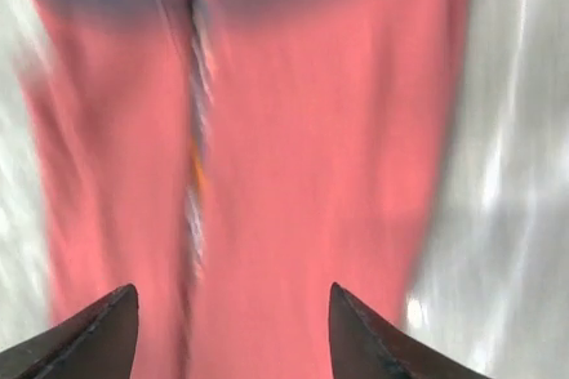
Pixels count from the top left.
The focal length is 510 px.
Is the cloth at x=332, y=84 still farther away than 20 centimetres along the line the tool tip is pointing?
No.

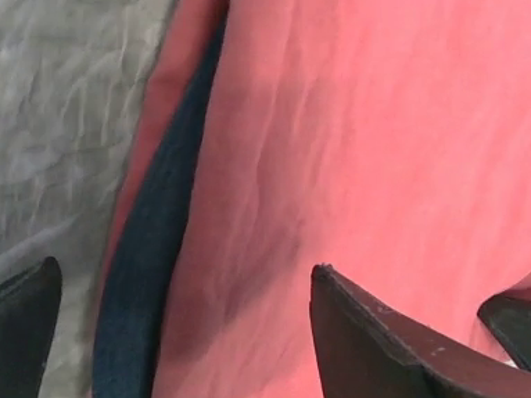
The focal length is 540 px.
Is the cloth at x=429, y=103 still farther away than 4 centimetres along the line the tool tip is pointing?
Yes.

